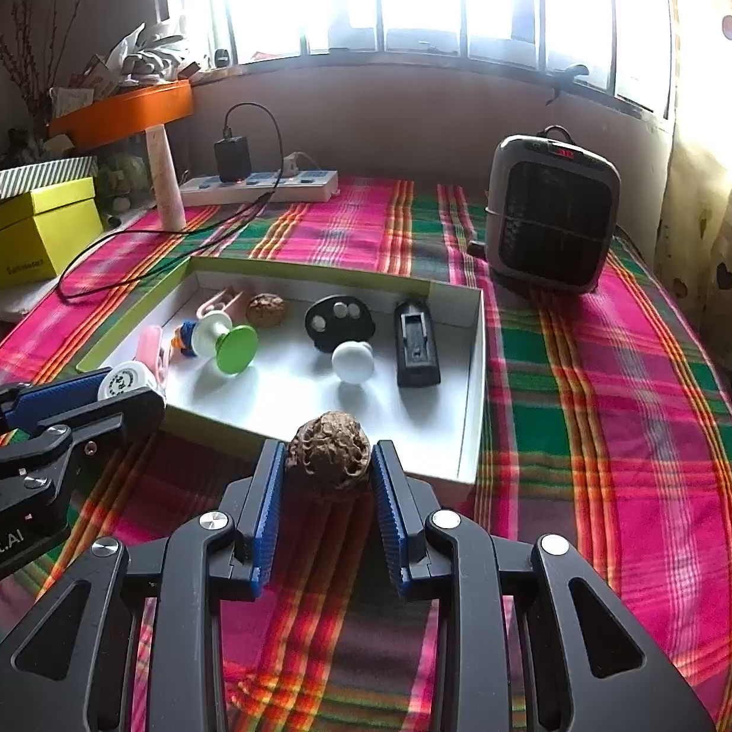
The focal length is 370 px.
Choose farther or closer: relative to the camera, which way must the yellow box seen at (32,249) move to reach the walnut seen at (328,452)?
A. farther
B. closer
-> B.
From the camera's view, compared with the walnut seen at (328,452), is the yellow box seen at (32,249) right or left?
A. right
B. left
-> B.
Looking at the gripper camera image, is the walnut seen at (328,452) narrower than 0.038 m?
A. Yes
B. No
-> A.
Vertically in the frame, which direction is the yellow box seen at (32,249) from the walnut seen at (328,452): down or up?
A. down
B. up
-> B.
